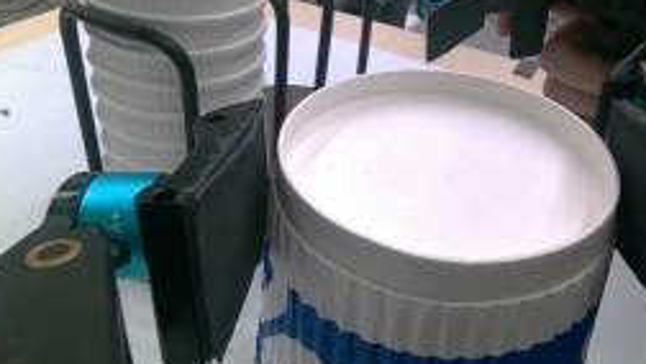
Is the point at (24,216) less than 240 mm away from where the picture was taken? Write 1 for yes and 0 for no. 0
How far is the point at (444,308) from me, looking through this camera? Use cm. 7.4 cm.
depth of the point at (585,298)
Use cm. 8.1 cm.
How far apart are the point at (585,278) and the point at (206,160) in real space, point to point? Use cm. 5.8 cm.
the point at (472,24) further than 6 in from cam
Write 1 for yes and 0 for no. 1
